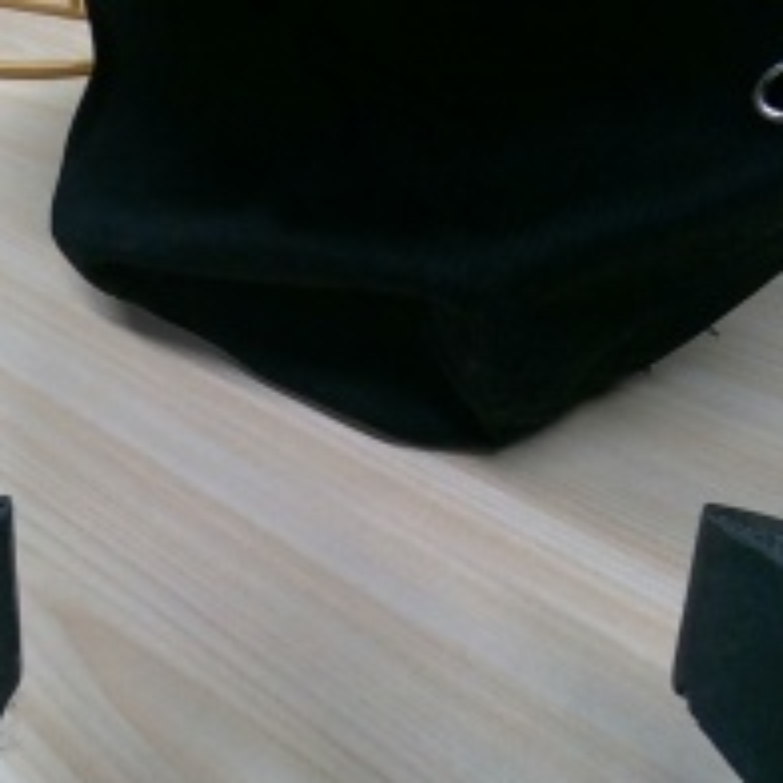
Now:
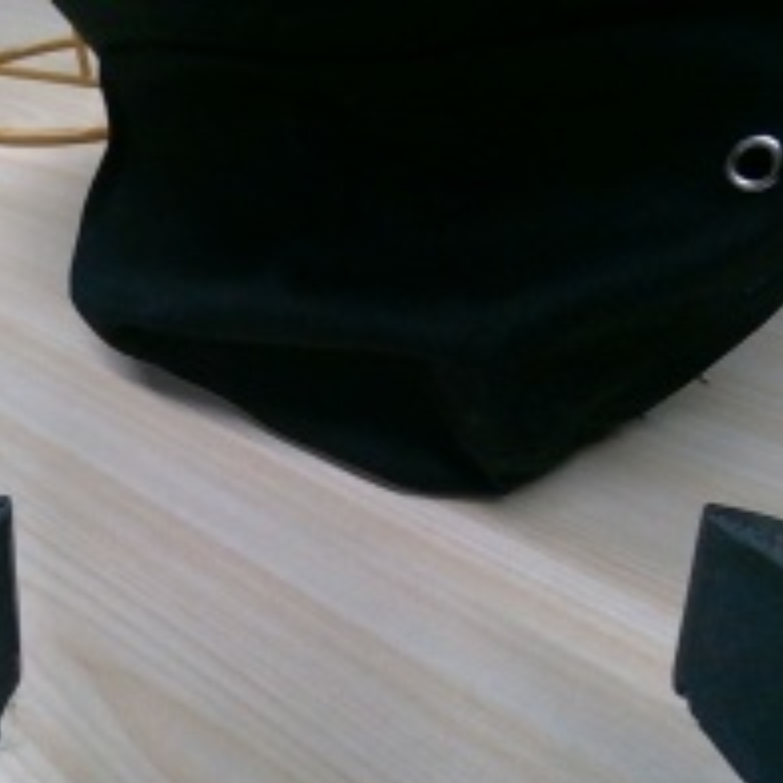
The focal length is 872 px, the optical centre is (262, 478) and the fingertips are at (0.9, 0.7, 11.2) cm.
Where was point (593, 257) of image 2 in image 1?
[605, 193]
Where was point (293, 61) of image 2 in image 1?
out of view
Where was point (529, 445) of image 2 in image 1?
[528, 395]
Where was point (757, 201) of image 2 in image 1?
out of view
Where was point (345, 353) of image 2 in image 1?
[337, 294]
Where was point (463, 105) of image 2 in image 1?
[471, 23]
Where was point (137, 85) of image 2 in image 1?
[124, 7]
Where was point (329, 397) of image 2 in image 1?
[320, 341]
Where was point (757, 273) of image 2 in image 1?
[779, 214]
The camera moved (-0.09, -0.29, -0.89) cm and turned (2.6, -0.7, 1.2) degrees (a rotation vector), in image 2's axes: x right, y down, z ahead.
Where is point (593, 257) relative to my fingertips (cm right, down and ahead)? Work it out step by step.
Same point in image 1: (605, 193)
Lens distortion: small
With the camera's turn undone = (605, 193) rotated by (-2.6, 0.7, -1.2) degrees = (607, 228)
Parallax in y = 228 - 257 = -29 px
Pixels from centre = 228 - 478 = -250 px
Depth = (focal length * move down - pixels from centre * move ahead) / parallax = (872 * (-0.29) - (-250) * (-0.89)) / (-29) = (-252.88 - 222.5) / (-29) = -475.38 / (-29) = 16.4 cm
Right of the camera = (x - centre x) * depth / focal length = (593 - 262) * 16.4 / 872 = 6.2 cm
Down from the camera = (y - centre y) * depth / focal length = (257 - 478) * 16.4 / 872 = -4.2 cm
Offset = (right, down, depth) - fingertips = (6.2, -4.2, 16.4) - (0.9, 0.7, 11.2) = (5.3, -4.9, 5.2) cm
Between the fingers? no
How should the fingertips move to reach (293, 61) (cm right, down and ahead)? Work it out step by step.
Same point in image 1: out of view, so can't triangulate
Estimated depth ≈ 15.6 cm
Right of the camera = (x - centre x) * depth / focal length = (293 - 262) * 15.6 / 872 = 0.6 cm
Down from the camera = (y - centre y) * depth / focal length = (61 - 478) * 15.6 / 872 = -7.5 cm
Offset = (right, down, depth) - fingertips = (0.6, -7.5, 15.6) - (0.9, 0.7, 11.2) = (-0.3, -8.2, 4.4) cm
Between the fingers? no
